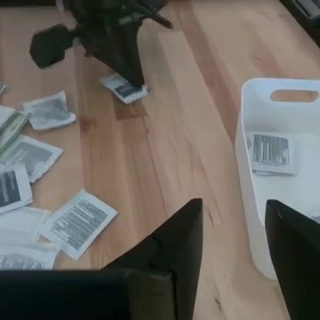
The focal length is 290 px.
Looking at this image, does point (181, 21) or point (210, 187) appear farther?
point (181, 21)

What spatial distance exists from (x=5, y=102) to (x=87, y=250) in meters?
0.227

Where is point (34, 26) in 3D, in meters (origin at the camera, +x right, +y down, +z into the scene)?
(-0.192, -0.207, 0.486)

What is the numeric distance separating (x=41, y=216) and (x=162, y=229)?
252 mm

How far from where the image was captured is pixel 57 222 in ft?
0.974

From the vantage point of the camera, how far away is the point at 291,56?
1.458 ft

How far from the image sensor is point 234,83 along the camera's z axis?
0.410 metres

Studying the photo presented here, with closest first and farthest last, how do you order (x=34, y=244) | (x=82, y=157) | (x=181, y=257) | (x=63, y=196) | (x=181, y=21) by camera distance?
(x=181, y=257) → (x=34, y=244) → (x=63, y=196) → (x=82, y=157) → (x=181, y=21)

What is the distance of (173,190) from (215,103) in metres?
0.146

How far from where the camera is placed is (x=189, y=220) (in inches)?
3.37

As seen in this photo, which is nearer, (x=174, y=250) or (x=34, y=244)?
(x=174, y=250)

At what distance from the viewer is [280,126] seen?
33.4 centimetres

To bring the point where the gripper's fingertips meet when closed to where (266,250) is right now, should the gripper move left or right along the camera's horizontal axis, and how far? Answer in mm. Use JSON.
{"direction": "right", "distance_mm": 58}

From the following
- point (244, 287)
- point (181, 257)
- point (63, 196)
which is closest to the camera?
point (181, 257)

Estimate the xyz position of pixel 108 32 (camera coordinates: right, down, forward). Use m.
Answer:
(-0.061, -0.155, 0.363)

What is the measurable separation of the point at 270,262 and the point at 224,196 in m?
0.090

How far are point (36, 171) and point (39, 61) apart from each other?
0.127 metres

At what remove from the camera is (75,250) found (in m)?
0.281

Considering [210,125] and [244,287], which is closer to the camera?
[244,287]

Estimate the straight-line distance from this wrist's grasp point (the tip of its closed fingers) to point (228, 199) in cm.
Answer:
20.5

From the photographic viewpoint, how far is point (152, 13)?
0.388 metres

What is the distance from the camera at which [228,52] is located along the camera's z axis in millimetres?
452

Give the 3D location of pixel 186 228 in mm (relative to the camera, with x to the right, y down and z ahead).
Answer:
(7, 19, 79)

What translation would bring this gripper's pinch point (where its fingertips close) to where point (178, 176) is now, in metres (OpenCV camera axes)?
(-0.008, 0.000, 0.217)

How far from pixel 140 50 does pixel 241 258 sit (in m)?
0.339

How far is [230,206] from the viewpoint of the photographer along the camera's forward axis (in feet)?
0.982

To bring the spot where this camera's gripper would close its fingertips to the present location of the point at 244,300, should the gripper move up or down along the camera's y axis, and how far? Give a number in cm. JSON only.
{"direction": "down", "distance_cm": 10.7}
